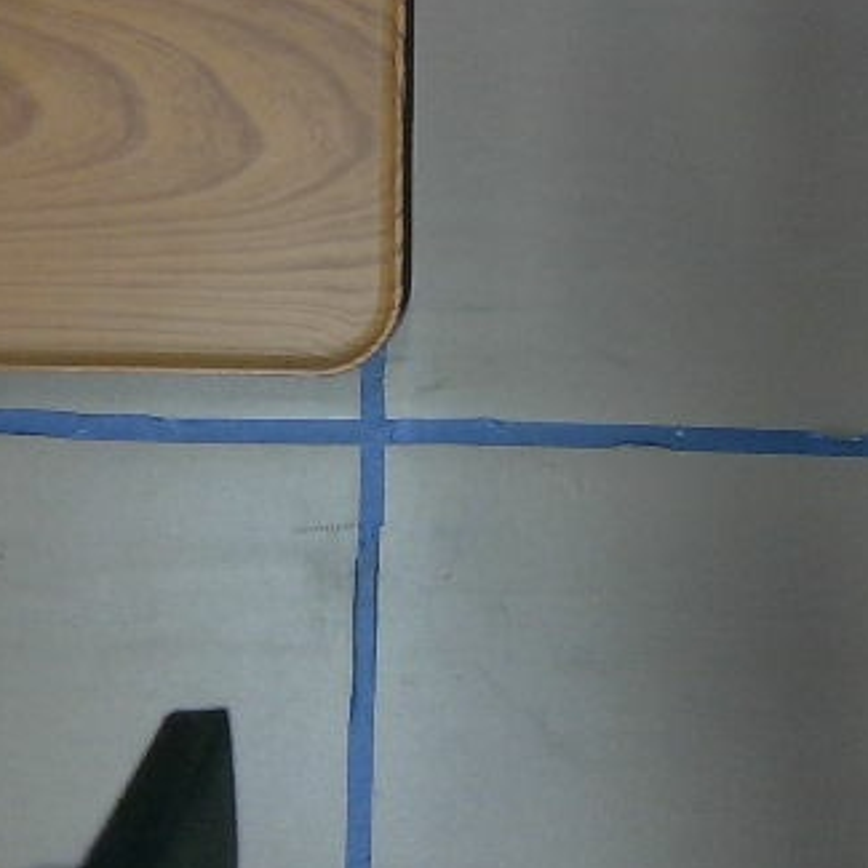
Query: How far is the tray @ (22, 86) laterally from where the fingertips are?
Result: 20.7 cm left
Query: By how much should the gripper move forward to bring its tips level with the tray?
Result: 34.9 cm
